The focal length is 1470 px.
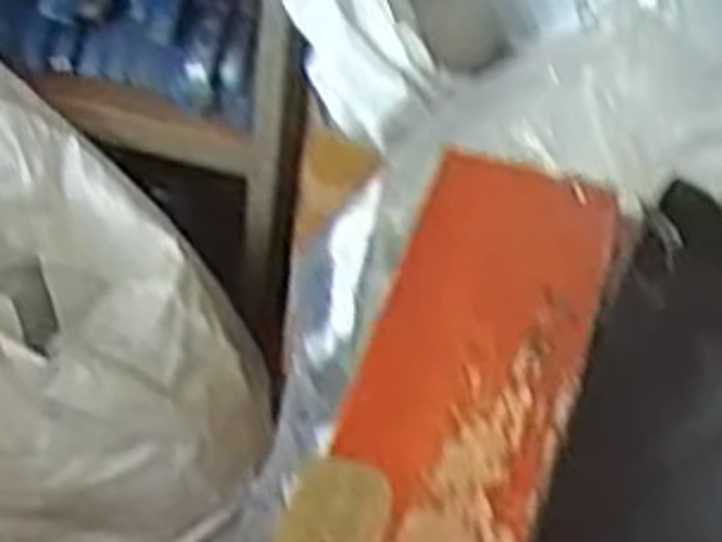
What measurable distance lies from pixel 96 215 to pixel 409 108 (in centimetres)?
39.9

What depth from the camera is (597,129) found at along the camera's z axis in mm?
1085

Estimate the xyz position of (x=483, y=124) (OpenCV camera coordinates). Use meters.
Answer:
(0.101, -0.120, 1.217)

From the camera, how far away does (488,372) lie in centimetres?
74.5

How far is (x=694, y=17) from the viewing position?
120.7cm

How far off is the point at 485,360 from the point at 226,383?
1.006 meters

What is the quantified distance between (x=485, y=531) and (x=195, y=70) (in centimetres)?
121.0

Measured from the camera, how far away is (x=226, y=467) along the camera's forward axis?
1717 mm

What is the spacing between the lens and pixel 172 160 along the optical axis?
6.073ft

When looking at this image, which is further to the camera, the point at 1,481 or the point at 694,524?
the point at 1,481

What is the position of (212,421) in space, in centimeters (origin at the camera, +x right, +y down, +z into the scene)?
(-17.1, 17.4, 169.1)

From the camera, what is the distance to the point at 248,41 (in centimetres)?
173.0

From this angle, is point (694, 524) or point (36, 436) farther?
point (36, 436)

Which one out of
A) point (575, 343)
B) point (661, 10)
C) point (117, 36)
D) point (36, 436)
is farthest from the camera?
point (117, 36)

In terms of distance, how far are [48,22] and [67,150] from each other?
0.542 ft

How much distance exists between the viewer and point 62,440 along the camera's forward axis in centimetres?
155.9

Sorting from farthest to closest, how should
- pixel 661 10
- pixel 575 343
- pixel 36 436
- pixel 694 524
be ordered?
pixel 36 436, pixel 661 10, pixel 575 343, pixel 694 524

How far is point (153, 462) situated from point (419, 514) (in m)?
0.955

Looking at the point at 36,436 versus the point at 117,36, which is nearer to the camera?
the point at 36,436

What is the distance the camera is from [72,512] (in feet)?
5.350

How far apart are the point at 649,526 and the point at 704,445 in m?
0.074

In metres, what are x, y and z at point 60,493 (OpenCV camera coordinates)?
(-0.329, 0.244, 1.609)

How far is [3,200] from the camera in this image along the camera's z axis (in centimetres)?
170.5
